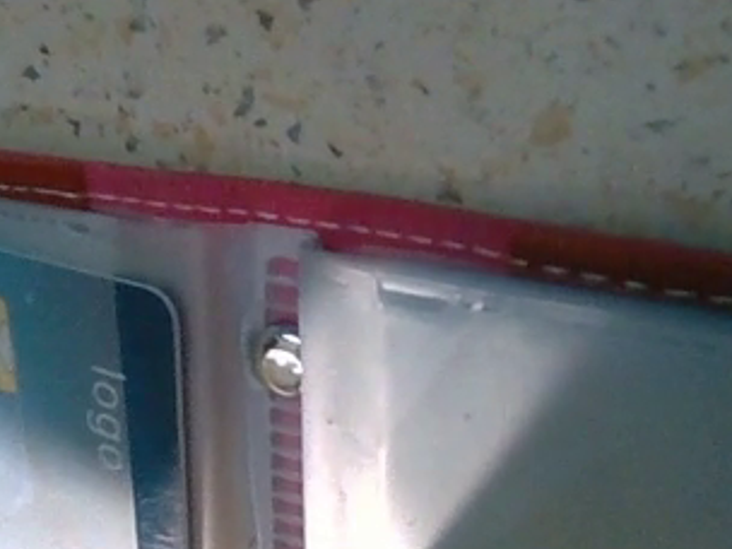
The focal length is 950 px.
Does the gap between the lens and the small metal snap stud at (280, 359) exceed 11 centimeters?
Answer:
Nope
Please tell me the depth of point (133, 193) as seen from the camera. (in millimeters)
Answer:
I'd estimate 90 millimeters.
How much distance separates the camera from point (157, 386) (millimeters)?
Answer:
I'd estimate 92 millimeters.
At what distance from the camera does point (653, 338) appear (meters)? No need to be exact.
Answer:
Close to 0.07 meters.
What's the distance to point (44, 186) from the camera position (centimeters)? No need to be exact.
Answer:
It's roughly 9 centimeters from the lens.
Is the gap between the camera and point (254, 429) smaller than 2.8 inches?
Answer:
Nope
